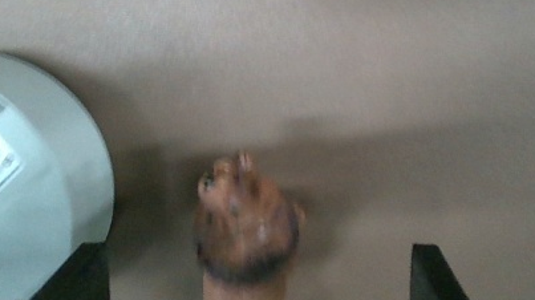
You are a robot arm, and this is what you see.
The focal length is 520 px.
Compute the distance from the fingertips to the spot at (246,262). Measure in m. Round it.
Around 0.02 m

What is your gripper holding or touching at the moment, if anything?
My gripper doesn't appear to be holding or touching anything.

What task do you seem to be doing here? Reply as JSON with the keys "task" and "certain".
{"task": "possibly reaching for the brown figure-like object", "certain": false}

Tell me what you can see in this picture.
A brown, knobbly-topped object that looks like a small figurine stands on a plain beige-grey surface, with a pale, round-edged object to its left and dark gripper fingertips at the bottom.

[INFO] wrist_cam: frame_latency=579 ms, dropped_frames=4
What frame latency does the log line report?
The log line reports a frame latency of 579 ms.

